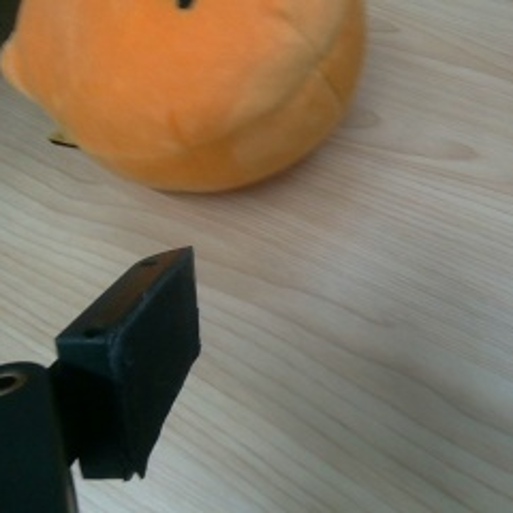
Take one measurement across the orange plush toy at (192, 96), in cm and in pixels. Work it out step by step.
Real span ~ 13.5 cm
Edge pixels: (26, 96), (351, 96)
Span in the image = 351 - 26 = 325 px
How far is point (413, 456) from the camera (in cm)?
17.0
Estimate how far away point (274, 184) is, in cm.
22.2
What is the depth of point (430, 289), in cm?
19.5
